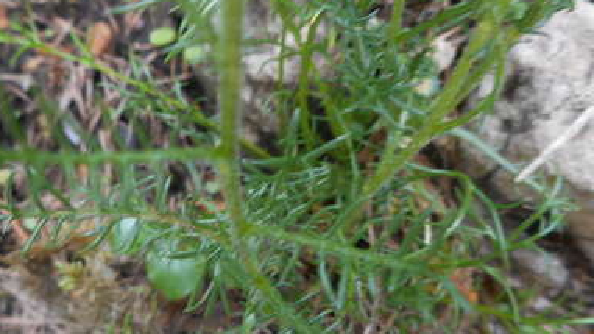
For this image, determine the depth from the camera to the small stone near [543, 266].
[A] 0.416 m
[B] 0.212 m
B

